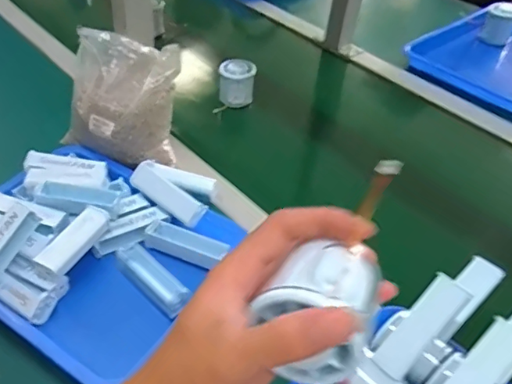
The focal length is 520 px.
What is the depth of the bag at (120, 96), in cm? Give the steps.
Edges: (118, 33), (119, 162)
Real size ~ 17.6 cm
Size in pixels = sqrt((119 - 118)**2 + (162 - 33)**2) = 129 px
Distance = focal length * real size / size in pixels = 520 * 17.6 / 129 = 70.9 cm
